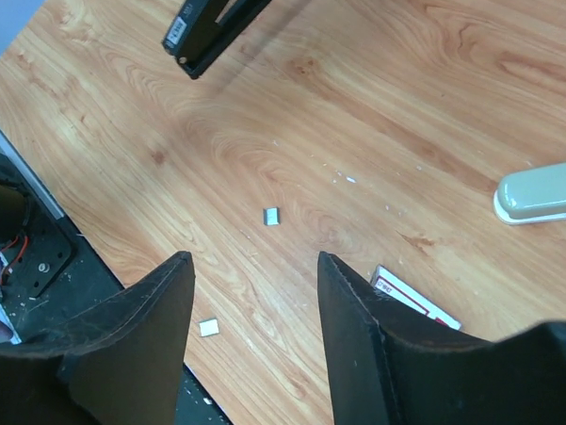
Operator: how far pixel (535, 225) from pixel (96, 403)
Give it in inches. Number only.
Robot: 12.2
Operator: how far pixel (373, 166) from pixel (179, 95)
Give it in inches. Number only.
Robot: 8.7
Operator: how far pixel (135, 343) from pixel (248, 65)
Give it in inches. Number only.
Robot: 14.6
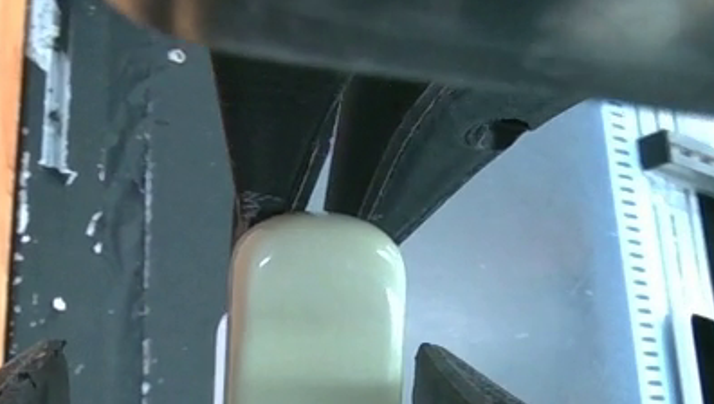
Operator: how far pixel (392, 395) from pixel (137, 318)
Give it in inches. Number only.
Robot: 10.2
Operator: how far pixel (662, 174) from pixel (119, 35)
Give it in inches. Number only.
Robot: 19.2
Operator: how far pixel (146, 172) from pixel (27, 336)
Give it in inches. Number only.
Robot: 4.0
